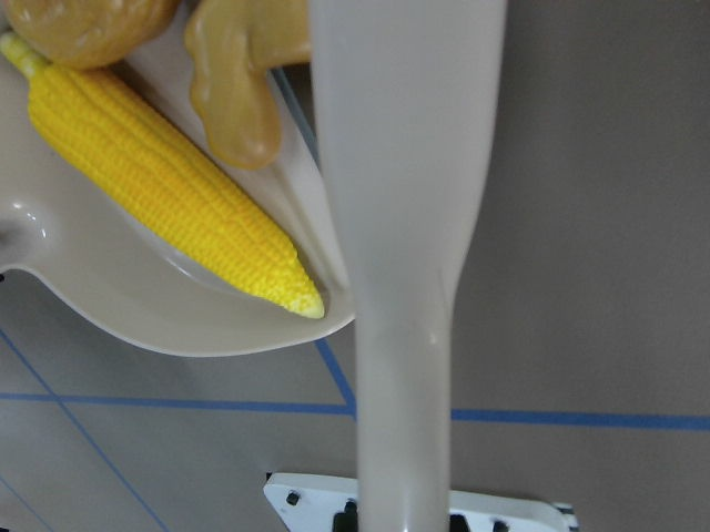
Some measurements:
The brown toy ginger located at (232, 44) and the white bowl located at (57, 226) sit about 18.6 centimeters from each other.
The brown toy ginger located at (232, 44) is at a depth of 19.7 centimeters.
